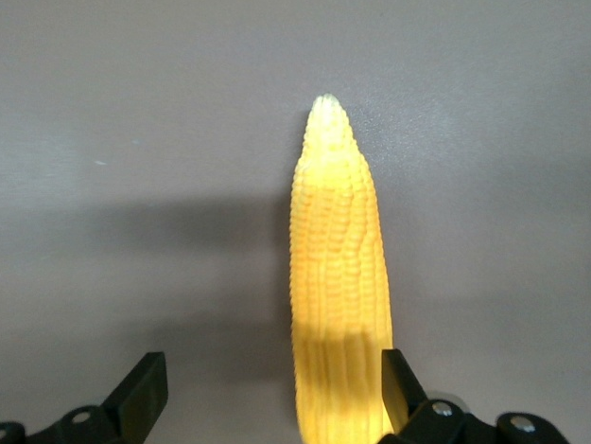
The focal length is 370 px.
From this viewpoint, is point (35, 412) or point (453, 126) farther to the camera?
point (35, 412)

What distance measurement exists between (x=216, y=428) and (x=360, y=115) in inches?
7.56

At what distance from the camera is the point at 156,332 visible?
20.3 cm

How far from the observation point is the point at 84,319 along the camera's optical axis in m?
0.204

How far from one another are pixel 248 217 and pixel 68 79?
0.116 m

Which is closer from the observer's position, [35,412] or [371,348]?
[371,348]

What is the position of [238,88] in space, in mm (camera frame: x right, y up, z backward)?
(-29, 68, -186)

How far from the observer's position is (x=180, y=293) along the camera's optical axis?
0.200 m

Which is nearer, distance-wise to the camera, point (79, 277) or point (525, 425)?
point (525, 425)

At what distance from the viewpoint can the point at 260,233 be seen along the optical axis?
195 mm

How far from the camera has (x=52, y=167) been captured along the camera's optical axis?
193 millimetres

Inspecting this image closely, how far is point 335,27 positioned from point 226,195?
10.1 centimetres

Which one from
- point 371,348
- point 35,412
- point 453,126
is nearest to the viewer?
point 371,348

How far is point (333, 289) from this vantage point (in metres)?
0.161

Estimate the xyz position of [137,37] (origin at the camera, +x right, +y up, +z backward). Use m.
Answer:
(-0.080, 0.093, -0.184)

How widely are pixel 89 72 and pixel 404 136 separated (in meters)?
0.165

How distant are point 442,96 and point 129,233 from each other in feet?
0.586

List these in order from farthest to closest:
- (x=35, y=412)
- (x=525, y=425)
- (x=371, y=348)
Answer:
(x=35, y=412) → (x=371, y=348) → (x=525, y=425)

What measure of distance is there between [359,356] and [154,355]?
8.7 centimetres

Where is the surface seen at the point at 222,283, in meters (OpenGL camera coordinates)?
(-0.039, -0.033, -0.199)

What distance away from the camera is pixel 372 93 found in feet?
0.607

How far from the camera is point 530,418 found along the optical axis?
3.72 inches

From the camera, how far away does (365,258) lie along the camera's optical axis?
16.2 cm
